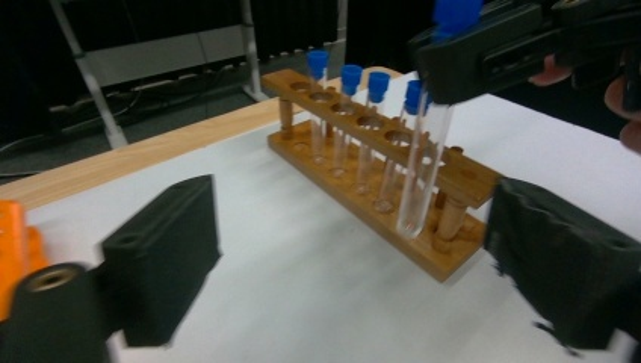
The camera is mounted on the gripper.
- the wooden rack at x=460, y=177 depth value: 20.8 cm.
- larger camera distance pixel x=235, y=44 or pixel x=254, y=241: Pixel x=235, y=44.
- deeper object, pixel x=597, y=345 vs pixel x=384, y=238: Pixel x=384, y=238.
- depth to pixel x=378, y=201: 29.0 cm.
